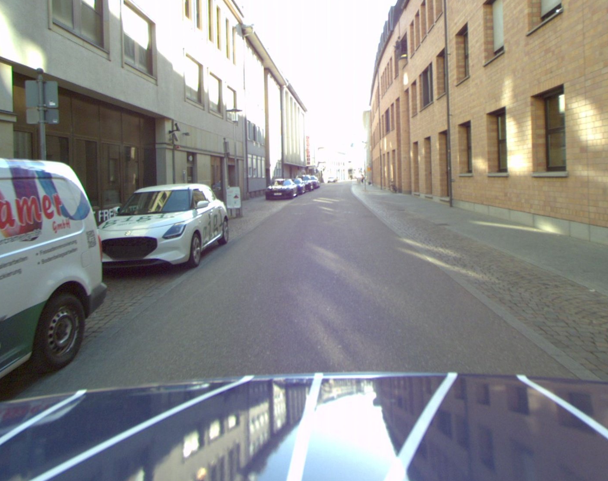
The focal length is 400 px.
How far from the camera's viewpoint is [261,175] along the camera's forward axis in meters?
31.3

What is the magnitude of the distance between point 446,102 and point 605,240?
11.3 meters

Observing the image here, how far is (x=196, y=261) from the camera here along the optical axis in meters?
7.31

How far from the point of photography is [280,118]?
134 feet

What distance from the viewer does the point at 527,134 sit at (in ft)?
33.2

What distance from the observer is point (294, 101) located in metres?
48.7

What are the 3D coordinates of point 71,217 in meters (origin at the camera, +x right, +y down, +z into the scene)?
(-2.21, -0.24, 3.86)

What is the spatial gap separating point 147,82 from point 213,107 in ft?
25.3

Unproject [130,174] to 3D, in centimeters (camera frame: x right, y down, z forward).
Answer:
(-569, -222, 1309)

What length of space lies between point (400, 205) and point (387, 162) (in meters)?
16.3

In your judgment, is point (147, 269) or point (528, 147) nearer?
point (147, 269)

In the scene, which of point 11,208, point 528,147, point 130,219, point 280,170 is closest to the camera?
point 11,208

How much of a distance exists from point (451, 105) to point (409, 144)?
10748 mm

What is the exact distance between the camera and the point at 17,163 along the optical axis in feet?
27.9

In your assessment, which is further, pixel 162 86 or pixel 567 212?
pixel 162 86

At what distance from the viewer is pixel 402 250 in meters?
8.65

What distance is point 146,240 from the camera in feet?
21.0

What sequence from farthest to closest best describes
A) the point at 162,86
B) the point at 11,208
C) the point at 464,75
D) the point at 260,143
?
the point at 260,143, the point at 464,75, the point at 162,86, the point at 11,208

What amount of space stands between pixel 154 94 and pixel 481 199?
12.1 metres

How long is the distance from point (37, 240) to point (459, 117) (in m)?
15.5

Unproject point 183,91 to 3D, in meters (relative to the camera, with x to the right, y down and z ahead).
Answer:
(-5.05, -6.26, 16.04)

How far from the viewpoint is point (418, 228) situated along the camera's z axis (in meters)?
12.2

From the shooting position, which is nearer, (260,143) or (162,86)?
(162,86)
